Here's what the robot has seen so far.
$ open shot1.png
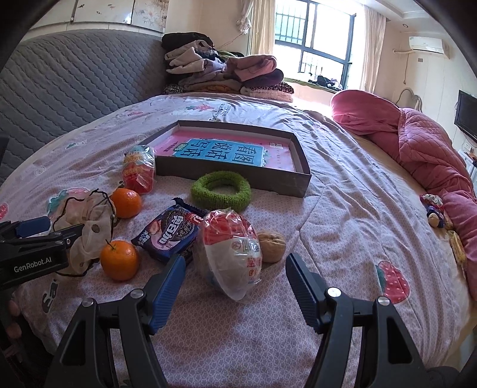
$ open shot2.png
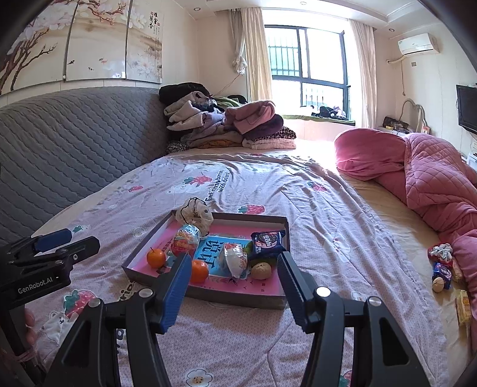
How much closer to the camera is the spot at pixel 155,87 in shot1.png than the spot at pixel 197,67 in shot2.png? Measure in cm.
136.3 cm
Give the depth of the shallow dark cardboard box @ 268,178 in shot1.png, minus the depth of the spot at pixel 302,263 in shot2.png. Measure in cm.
-7.4 cm
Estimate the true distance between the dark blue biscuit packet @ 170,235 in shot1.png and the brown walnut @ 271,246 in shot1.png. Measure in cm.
9.0 cm
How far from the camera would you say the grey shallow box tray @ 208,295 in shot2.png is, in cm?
24.9 cm
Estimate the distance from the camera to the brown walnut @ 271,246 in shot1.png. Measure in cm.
15.6 cm
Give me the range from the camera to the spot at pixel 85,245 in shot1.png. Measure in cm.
11.9 cm
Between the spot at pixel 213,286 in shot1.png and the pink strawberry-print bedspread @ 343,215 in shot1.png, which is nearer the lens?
The spot at pixel 213,286 in shot1.png
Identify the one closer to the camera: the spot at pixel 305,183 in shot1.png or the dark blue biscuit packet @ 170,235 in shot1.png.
The dark blue biscuit packet @ 170,235 in shot1.png
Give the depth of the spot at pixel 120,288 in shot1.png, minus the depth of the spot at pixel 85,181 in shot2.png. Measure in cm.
-54.3 cm
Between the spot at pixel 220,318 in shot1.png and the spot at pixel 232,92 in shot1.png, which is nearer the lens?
The spot at pixel 220,318 in shot1.png
